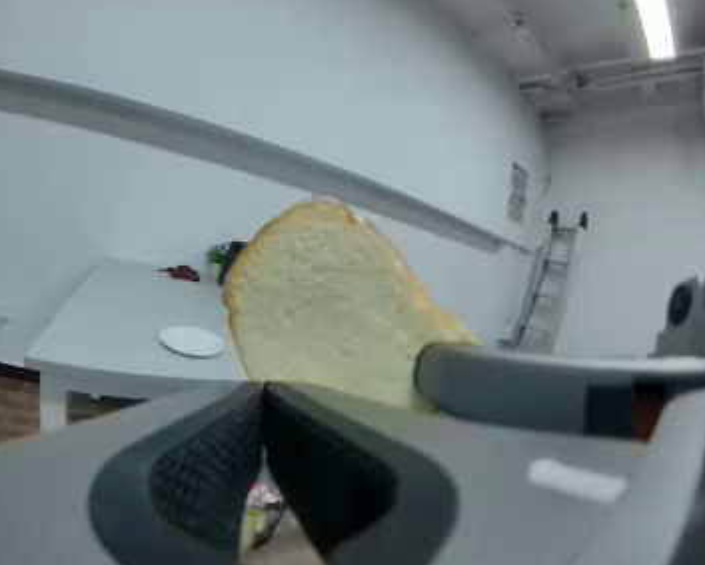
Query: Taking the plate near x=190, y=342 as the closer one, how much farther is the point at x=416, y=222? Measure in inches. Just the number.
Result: 61.3
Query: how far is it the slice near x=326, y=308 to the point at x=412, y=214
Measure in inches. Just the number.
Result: 81.5
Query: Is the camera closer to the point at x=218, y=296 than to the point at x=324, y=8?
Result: Yep
